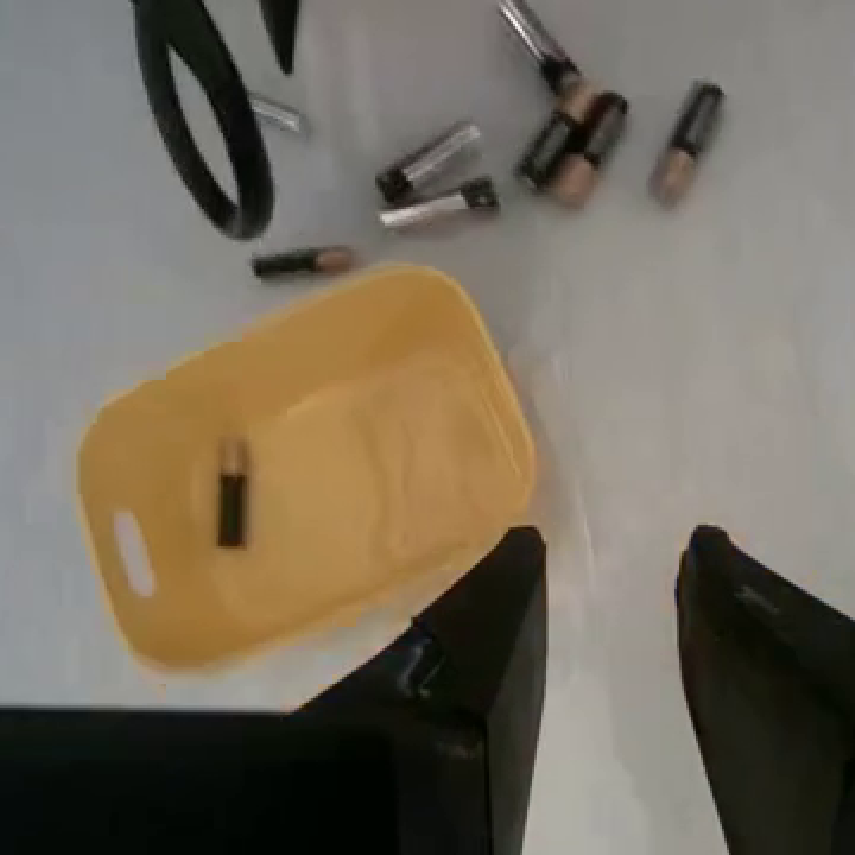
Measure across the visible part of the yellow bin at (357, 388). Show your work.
True size ≈ 11.3 cm
Opposite edges: (245, 333), (356, 610)
Size in pixels = √((356 − 245)² + (610 − 333)²) = 298 px
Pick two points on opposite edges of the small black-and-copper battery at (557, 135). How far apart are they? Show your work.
True size ≈ 5.2 cm
Opposite edges: (525, 184), (592, 83)
Size in pixels = √((592 − 525)² + (184 − 83)²) = 121 px
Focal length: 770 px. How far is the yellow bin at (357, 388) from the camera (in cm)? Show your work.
Depth = focal length × true size ÷ size in pixels = 770 × 11.3 ÷ 298 = 29.2 cm
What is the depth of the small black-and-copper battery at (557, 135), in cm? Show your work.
Depth = focal length × true size ÷ size in pixels = 770 × 5.2 ÷ 121 = 33.1 cm
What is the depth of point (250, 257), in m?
0.344
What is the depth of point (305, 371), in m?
0.299
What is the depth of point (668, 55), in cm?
33.1
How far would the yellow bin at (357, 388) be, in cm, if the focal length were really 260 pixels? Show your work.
Depth = focal length × true size ÷ size in pixels = 260 × 11.3 ÷ 298 = 9.9 cm
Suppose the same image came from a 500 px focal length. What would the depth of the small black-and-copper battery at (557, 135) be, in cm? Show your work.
Depth = focal length × true size ÷ size in pixels = 500 × 5.2 ÷ 121 = 21.5 cm
